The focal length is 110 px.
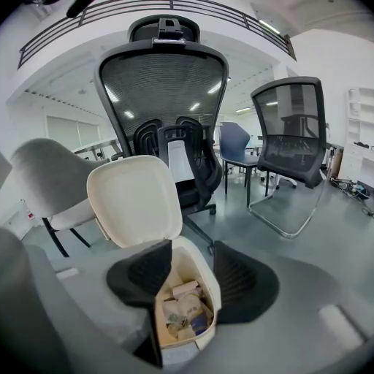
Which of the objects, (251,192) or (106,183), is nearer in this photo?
(106,183)

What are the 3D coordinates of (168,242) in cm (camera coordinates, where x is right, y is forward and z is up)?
(-1.6, 8.9, -4.8)

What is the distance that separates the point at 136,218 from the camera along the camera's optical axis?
0.251m

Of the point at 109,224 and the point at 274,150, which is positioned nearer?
the point at 109,224

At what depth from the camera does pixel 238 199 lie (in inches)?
44.45

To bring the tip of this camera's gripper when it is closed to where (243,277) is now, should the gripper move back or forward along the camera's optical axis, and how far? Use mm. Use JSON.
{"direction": "back", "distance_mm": 53}

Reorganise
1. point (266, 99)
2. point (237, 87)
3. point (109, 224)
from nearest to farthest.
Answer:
1. point (109, 224)
2. point (266, 99)
3. point (237, 87)

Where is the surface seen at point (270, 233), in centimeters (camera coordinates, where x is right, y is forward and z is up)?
(59.9, 64.9, -34.5)

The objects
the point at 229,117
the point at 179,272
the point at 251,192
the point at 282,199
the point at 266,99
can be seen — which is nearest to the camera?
the point at 179,272

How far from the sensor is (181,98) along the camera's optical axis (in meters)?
0.356

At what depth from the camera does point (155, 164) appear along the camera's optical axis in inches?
8.21

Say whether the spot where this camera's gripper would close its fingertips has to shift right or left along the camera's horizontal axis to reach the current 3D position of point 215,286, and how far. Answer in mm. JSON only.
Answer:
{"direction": "right", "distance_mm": 54}

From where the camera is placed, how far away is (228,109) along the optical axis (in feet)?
14.982

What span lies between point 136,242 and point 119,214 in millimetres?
96

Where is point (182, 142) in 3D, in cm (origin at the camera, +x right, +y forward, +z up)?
(-1.5, 38.7, 16.4)

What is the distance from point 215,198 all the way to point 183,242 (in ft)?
3.294

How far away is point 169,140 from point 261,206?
3.393ft

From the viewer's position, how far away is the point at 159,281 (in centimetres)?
7.8

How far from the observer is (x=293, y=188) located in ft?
3.676

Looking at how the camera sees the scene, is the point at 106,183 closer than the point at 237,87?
Yes

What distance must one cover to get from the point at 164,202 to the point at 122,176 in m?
0.110

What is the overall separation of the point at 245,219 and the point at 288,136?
70.3 centimetres

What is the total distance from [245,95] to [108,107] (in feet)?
17.953

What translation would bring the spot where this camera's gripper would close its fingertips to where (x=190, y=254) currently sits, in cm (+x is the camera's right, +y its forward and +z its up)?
(0.9, 14.6, -11.5)

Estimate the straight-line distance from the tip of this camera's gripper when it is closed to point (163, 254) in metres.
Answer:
0.030

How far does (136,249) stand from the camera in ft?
0.219

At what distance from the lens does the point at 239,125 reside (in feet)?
3.755
